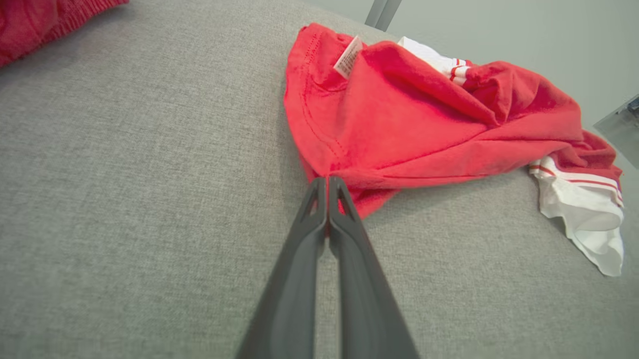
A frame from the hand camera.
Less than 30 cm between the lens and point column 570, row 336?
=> yes
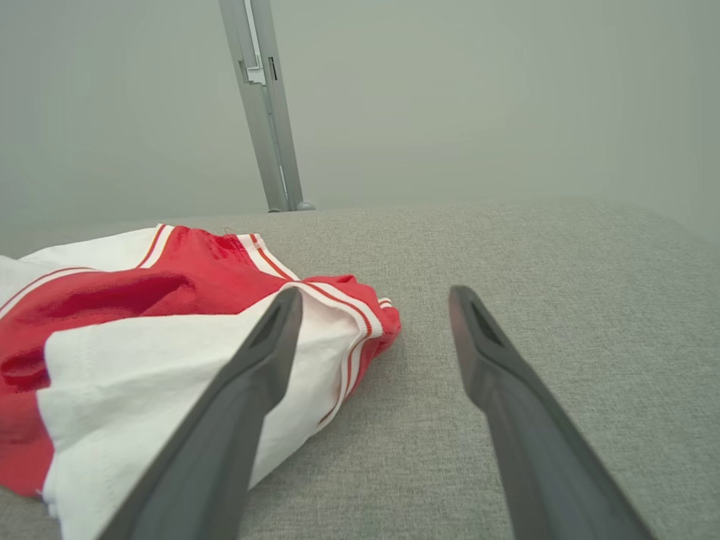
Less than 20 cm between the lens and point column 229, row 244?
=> no
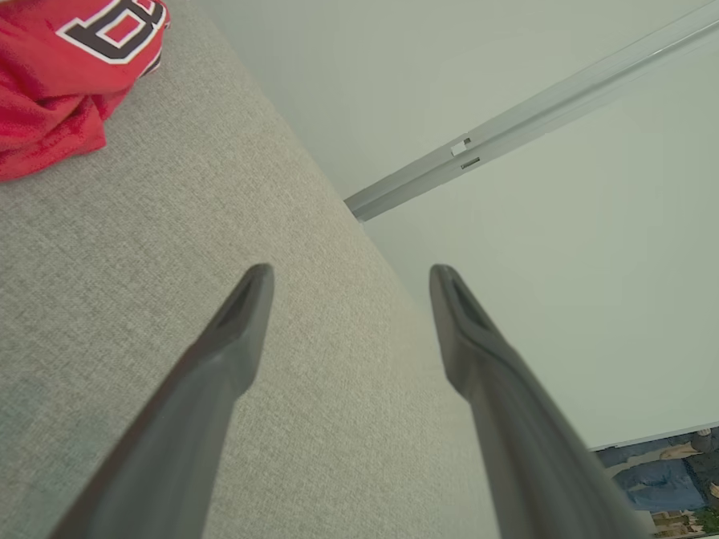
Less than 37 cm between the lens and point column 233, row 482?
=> yes
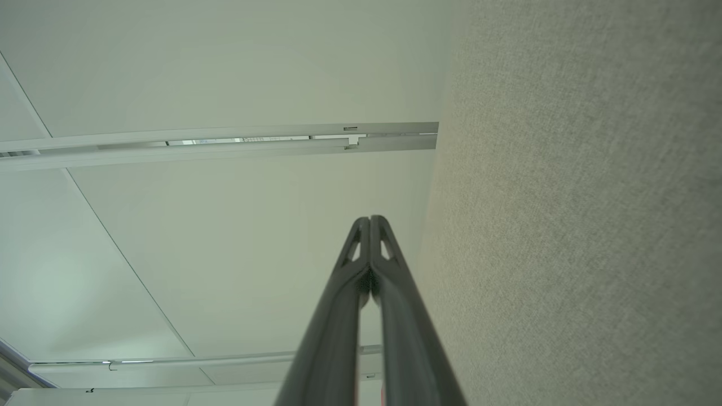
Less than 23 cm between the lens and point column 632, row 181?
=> yes
